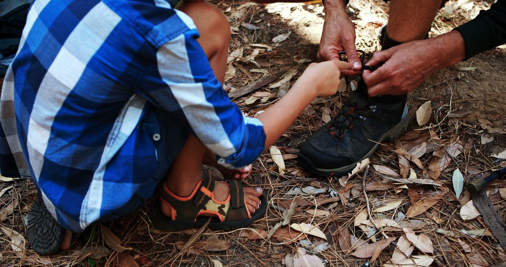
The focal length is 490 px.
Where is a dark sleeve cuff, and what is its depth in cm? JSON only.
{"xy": [475, 36], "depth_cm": 91.5}
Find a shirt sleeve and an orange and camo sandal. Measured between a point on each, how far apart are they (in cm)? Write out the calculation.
Shirt sleeve: pixel (202, 101), depth ≈ 70.2 cm
Orange and camo sandal: pixel (207, 208), depth ≈ 91.0 cm
Gap across the image ≈ 18.4 cm
Depth gap = 91.0 − 70.2 = 20.8 cm
Straight-line distance = √(gap across the image² + depth gap²) = √(18.4² + 20.8²) = 27.8 cm
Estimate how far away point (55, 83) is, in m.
0.704
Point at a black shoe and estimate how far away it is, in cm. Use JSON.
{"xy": [354, 133], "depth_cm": 103.8}
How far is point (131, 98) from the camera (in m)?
0.732
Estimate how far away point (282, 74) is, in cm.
127.4
